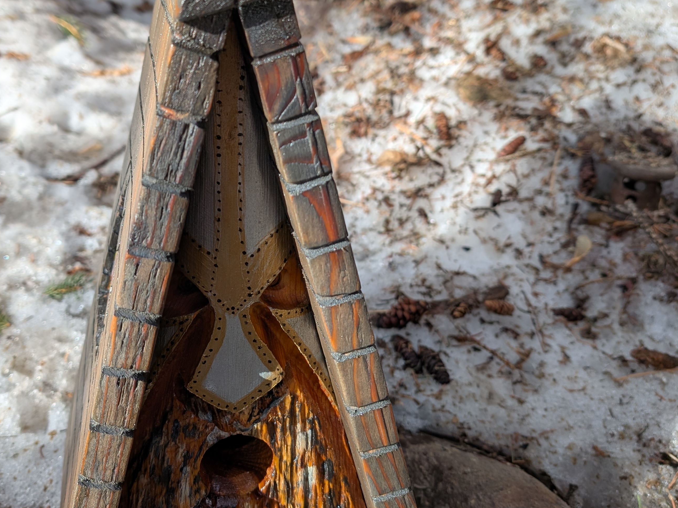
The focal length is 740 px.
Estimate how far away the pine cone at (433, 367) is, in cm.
56.5
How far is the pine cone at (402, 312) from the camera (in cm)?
51.0
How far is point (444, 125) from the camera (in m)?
0.833
